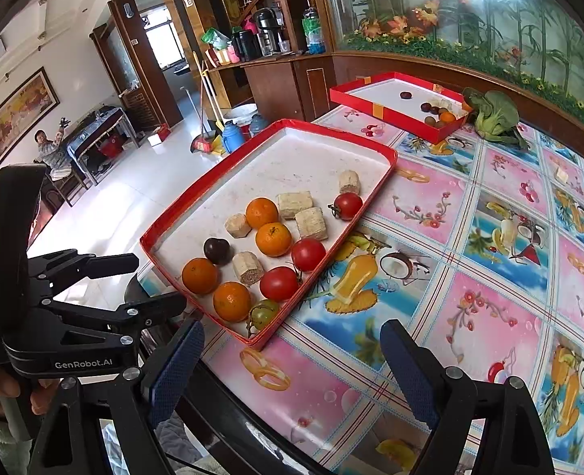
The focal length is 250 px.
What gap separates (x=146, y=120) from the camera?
3140 mm

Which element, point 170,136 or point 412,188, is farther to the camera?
point 170,136

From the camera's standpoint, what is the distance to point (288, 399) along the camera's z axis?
0.166 metres

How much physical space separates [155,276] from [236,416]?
188 mm

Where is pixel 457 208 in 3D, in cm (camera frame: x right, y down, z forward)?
(20.2, -3.9, 25.6)

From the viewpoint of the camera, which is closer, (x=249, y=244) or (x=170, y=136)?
(x=249, y=244)

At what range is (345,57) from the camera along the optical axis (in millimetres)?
1133

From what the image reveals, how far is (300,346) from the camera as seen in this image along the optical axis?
195 millimetres

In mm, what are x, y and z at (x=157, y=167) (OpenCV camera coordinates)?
(-1388, -743, 2243)

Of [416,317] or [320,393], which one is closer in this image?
[320,393]

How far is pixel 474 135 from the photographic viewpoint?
14.05 inches

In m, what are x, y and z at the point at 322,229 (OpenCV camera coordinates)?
(0.030, -0.008, 0.238)

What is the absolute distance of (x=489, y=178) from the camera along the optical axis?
27.7 centimetres

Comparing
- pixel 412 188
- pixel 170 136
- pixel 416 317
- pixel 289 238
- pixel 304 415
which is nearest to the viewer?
pixel 304 415

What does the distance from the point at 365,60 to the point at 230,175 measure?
1.255 metres

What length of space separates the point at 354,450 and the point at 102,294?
1.757 metres

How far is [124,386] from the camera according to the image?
0.057m

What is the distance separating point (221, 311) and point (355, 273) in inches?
5.02

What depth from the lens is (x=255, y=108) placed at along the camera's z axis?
173.7 centimetres

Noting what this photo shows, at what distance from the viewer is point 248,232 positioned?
0.899 ft

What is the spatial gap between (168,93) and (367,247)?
3817 millimetres

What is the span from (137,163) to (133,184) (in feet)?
1.763

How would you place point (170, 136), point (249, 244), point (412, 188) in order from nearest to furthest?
1. point (249, 244)
2. point (412, 188)
3. point (170, 136)
